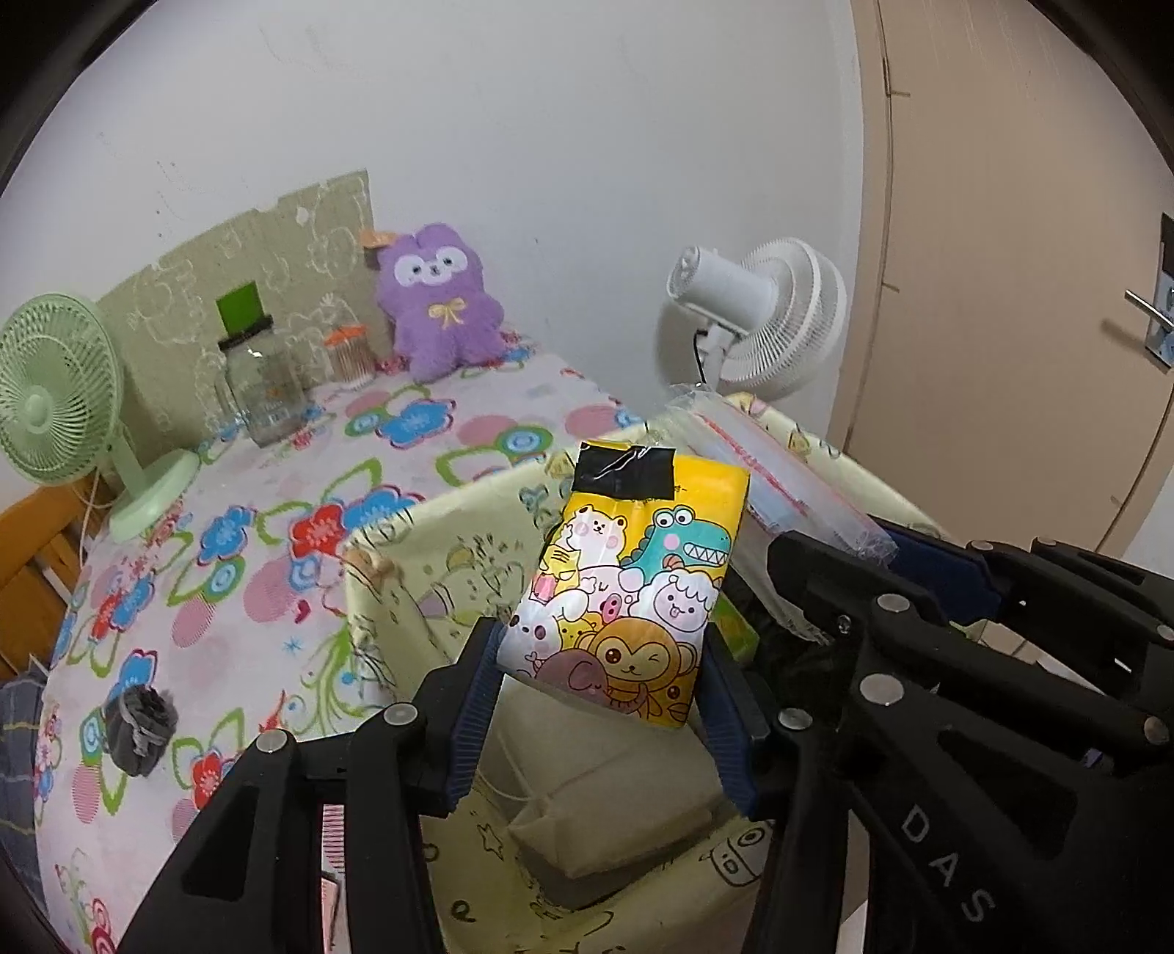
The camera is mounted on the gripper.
**Along the camera axes (x right, y down, z forward), how far is the yellow cartoon tissue pack from the camera in each direction? Give signed values in centimetres.**
(0.3, 2.8, 10.8)

**How is the purple plush positioned relative to the camera? Give its x, y, z in centimetres, where the axes are x right, y down, z forward.**
(-18.8, -26.3, 45.5)

